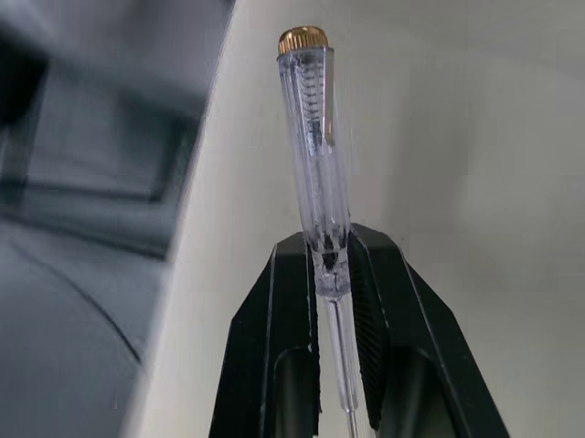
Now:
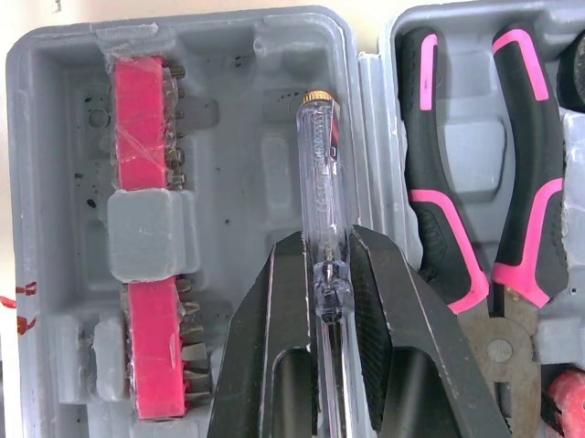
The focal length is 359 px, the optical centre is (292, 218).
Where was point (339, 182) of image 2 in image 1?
moved
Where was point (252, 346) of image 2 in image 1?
on the gripper
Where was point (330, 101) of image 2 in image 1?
moved
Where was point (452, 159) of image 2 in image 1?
out of view
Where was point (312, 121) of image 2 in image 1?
moved
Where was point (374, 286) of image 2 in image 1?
on the gripper
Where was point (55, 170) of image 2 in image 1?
out of view
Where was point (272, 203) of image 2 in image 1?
out of view
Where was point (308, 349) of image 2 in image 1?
on the gripper
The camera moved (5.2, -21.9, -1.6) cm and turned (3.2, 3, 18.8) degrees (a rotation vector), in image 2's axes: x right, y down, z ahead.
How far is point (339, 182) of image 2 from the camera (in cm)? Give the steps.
Same point in image 1: it moved, so can't triangulate
Estimated depth ≈ 9.8 cm
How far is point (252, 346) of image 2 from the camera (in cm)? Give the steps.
Same point in image 1: it moves with the camera, so can't triangulate
Estimated depth ≈ 6.1 cm
